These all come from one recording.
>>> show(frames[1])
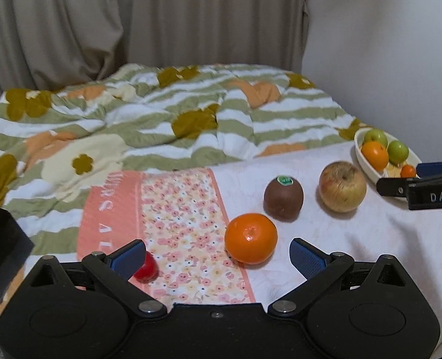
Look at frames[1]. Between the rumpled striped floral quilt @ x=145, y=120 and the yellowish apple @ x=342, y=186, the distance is 67 cm.
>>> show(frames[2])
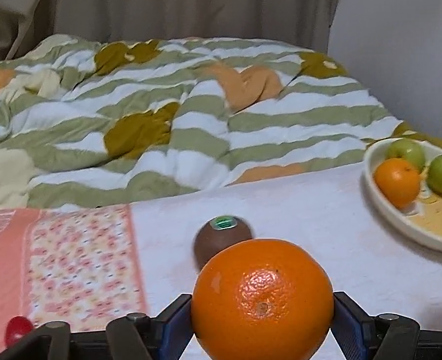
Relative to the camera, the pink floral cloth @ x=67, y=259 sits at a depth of 33 cm.
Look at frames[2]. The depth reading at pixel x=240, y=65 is 114 cm.
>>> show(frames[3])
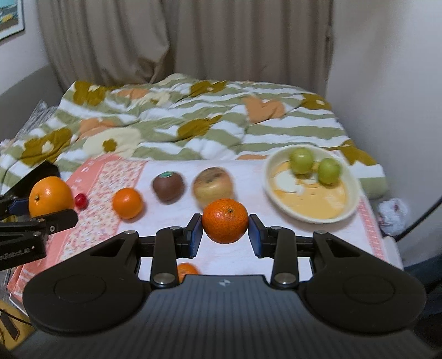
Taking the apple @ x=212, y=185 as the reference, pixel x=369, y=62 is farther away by 40 cm.
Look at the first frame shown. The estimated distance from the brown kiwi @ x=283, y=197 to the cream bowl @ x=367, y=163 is 19 cm.
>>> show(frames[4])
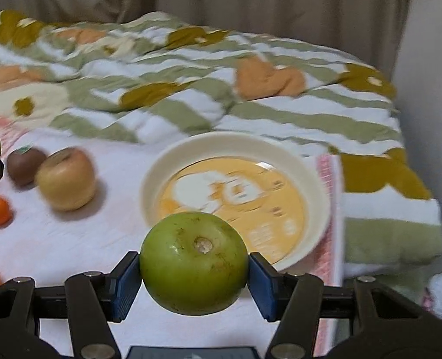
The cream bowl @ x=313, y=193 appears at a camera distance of 35 cm.
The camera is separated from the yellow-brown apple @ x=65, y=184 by 31 cm.
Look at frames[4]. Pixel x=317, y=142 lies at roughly 71 cm from the camera.
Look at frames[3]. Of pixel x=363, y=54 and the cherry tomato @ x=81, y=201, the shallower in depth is the cherry tomato @ x=81, y=201.
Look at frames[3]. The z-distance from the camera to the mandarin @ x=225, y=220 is 13 cm.
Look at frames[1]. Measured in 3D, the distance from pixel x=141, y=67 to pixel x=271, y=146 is 89 cm.
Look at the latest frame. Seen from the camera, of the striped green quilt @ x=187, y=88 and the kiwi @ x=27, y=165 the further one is the striped green quilt.
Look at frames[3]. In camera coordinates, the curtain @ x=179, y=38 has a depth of 117 cm.
